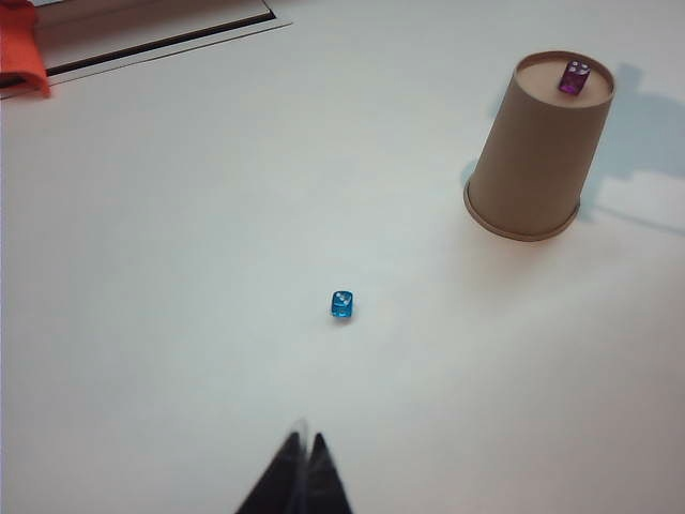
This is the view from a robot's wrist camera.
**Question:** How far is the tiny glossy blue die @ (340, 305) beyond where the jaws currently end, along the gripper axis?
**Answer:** Approx. 15.9 centimetres.

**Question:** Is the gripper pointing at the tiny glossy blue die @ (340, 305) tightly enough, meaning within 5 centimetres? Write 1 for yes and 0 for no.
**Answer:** 0

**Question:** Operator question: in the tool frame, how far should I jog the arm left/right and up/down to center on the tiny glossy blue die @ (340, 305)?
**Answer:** 0.2 centimetres right and 7.5 centimetres down.

